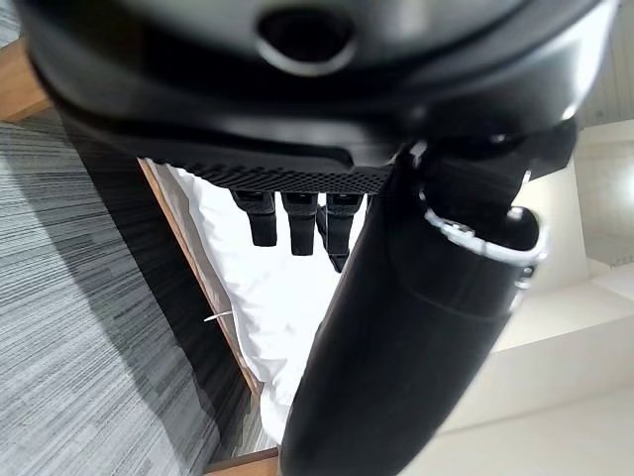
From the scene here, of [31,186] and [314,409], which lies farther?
[31,186]

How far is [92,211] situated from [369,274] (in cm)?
100.4

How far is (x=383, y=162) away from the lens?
0.215 ft

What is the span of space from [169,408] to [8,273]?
20.62 inches

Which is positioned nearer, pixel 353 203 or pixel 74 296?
pixel 353 203

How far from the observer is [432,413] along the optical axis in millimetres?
69

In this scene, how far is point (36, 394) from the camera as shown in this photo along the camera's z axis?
579 millimetres

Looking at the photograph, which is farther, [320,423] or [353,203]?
[353,203]

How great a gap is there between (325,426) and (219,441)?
1183 millimetres

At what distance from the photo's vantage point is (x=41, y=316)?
62.8 cm

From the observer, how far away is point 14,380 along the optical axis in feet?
1.81

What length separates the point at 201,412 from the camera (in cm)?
97.9

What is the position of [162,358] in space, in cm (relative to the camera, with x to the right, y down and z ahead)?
(-50.1, 32.4, 89.5)

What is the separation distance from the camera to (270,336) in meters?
0.83

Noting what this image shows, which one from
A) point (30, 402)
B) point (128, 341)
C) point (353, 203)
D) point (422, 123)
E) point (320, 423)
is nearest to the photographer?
point (422, 123)

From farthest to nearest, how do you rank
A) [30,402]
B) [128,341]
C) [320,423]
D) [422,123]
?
[128,341], [30,402], [320,423], [422,123]

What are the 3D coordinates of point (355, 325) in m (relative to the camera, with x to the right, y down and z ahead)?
(0.005, 0.017, 0.066)

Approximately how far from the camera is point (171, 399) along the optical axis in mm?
881

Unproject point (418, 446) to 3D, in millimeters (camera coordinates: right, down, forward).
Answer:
(22, 49, 74)

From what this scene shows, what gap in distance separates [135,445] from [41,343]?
0.34m

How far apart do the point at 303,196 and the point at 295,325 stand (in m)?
0.72

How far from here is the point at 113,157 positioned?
0.94 metres

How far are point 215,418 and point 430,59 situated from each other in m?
1.23
